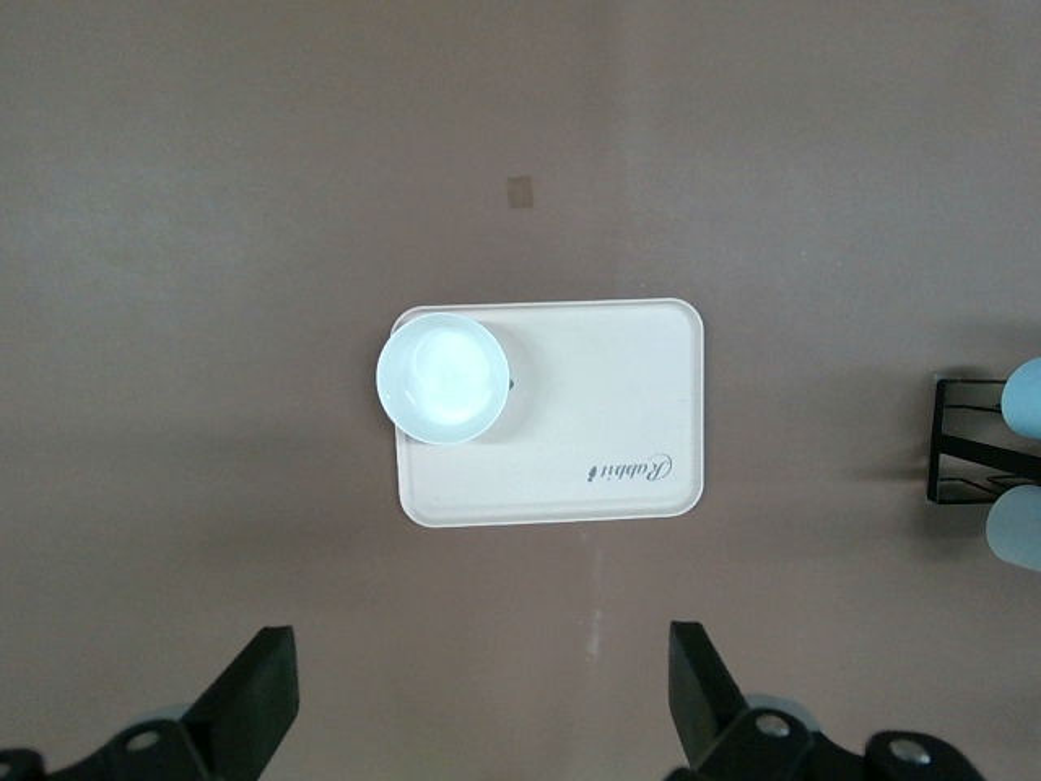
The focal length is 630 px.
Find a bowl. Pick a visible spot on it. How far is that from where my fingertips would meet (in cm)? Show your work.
Where the fingertips would meet: at (486, 636), depth ≈ 16.4 cm
Bowl: at (443, 370), depth ≈ 60.3 cm
Ahead = object depth - fingertip depth = 60.3 - 16.4 = 43.9 cm
Right of the fingertips ≈ -6.8 cm
Down from the fingertips ≈ -8.8 cm
Total distance = sqrt(ahead^2 + right^2 + down^2) = sqrt(43.9^2 + (-6.8)^2 + (-8.8)^2) = 45.3 cm
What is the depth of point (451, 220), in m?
0.602
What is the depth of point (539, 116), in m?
0.594
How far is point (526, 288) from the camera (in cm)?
61.4
